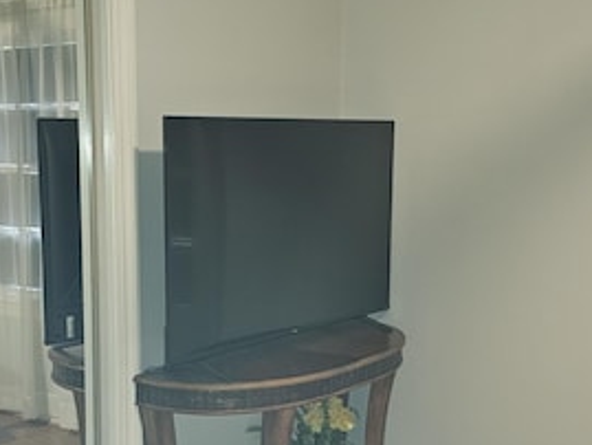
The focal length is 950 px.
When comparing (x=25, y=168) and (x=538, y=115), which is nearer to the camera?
(x=25, y=168)

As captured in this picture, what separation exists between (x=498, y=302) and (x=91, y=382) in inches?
62.4

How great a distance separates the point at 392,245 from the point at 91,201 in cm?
143

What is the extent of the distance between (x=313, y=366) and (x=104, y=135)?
0.98 m

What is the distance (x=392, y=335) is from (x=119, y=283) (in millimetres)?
1120

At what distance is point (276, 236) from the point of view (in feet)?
10.3

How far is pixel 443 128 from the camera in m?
3.74

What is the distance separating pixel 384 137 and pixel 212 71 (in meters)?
0.72

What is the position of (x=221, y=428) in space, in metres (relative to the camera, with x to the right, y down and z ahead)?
(-0.28, 0.76, 3.44)

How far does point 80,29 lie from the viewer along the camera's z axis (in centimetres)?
285

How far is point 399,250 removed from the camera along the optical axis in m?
3.86

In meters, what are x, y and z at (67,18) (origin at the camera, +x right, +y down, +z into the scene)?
(-0.68, -0.60, 2.83)

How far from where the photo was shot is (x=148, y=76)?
9.86 ft

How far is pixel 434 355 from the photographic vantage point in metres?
3.81

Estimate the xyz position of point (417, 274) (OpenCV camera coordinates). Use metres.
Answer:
(0.48, 0.21, 3.83)

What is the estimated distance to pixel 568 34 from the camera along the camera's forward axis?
3.45 m

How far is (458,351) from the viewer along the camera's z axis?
3.75 m

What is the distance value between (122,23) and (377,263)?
1.37 metres

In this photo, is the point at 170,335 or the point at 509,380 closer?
the point at 170,335

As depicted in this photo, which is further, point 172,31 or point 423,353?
point 423,353

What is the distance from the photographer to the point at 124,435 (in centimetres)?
292
